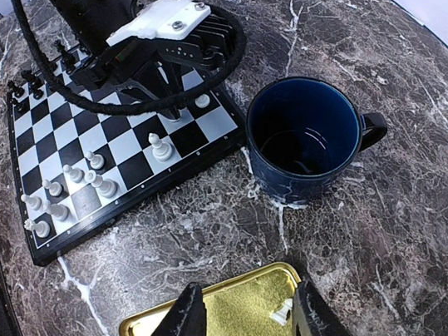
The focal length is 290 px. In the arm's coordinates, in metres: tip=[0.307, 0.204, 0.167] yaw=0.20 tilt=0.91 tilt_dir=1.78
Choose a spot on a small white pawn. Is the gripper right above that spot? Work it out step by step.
Small white pawn: pixel (107, 187)
Where the gripper would land: (251, 287)
Error right in the image ≈ -0.138 m
Error up in the image ≈ 0.085 m
Image right, in the arm's axes = (cos(yaw), sin(yaw)) = (cos(0.20), sin(0.20)) = (0.980, 0.199)
Image up, in the arm's axes = (-sin(yaw), cos(yaw)) = (-0.199, 0.980)
Move = error right × image right + error up × image up = -0.138 × (0.980, 0.199) + 0.085 × (-0.199, 0.980) = (-0.152, 0.056) m
Target = tip + move = (0.307, 0.204) + (-0.152, 0.056) = (0.155, 0.260) m
Distance to move = √((-0.152)² + 0.056²) = 0.162 m
Lined up (within 0.02 m)? 0.162 ≥ 0.02, so no
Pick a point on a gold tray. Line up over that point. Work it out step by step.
Gold tray: pixel (242, 303)
Where the gripper would land: (251, 287)
Error right in the image ≈ -0.007 m
Error up in the image ≈ -0.014 m
Image right, in the arm's axes = (cos(yaw), sin(yaw)) = (cos(0.20), sin(0.20)) = (0.980, 0.199)
Image up, in the arm's axes = (-sin(yaw), cos(yaw)) = (-0.199, 0.980)
Move = error right × image right + error up × image up = -0.007 × (0.980, 0.199) + (-0.014) × (-0.199, 0.980) = (-0.004, -0.015) m
Target = tip + move = (0.307, 0.204) + (-0.004, -0.015) = (0.303, 0.189) m
Distance to move = √((-0.004)² + (-0.015)²) = 0.016 m
Lined up before the move (within 0.02 m)? 0.016 < 0.02, so yes
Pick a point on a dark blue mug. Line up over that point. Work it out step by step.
Dark blue mug: pixel (307, 130)
Where the gripper would land: (251, 287)
Error right in the image ≈ 0.055 m
Error up in the image ≈ 0.143 m
Image right, in the arm's axes = (cos(yaw), sin(yaw)) = (cos(0.20), sin(0.20)) = (0.980, 0.199)
Image up, in the arm's axes = (-sin(yaw), cos(yaw)) = (-0.199, 0.980)
Move = error right × image right + error up × image up = 0.055 × (0.980, 0.199) + 0.143 × (-0.199, 0.980) = (0.025, 0.151) m
Target = tip + move = (0.307, 0.204) + (0.025, 0.151) = (0.332, 0.355) m
Distance to move = √(0.025² + 0.151²) = 0.153 m
Lined up before the move (within 0.02 m)? 0.153 ≥ 0.02, so no
